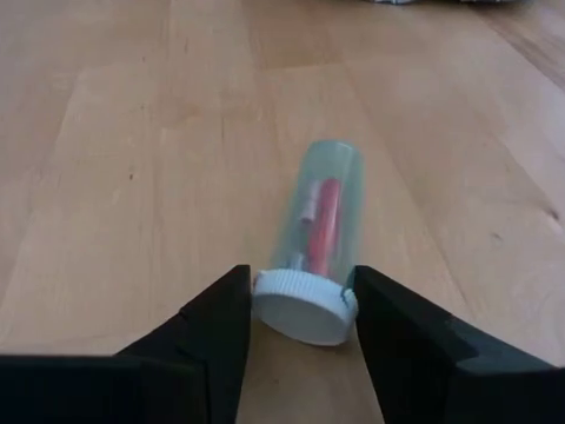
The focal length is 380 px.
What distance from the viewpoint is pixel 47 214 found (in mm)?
134

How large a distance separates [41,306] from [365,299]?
0.308 ft

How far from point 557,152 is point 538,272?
6.4 cm

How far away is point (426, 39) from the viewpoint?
0.219 metres

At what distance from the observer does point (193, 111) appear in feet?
0.581

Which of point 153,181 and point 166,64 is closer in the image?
point 153,181

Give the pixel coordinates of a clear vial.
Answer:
(325, 224)

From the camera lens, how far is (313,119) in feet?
0.566

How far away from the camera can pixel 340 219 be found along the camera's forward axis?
116 mm

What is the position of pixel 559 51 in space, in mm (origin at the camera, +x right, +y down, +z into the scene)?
(148, -86, 211)

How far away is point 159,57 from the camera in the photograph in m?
0.210

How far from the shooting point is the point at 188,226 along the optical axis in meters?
0.132

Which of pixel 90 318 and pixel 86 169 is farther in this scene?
pixel 86 169

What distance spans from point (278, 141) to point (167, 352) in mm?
117

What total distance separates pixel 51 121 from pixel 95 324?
4.45 inches

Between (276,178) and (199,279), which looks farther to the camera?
(276,178)

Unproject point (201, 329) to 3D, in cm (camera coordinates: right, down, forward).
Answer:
(-1.4, 2.1, 6.7)

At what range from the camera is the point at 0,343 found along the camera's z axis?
102mm
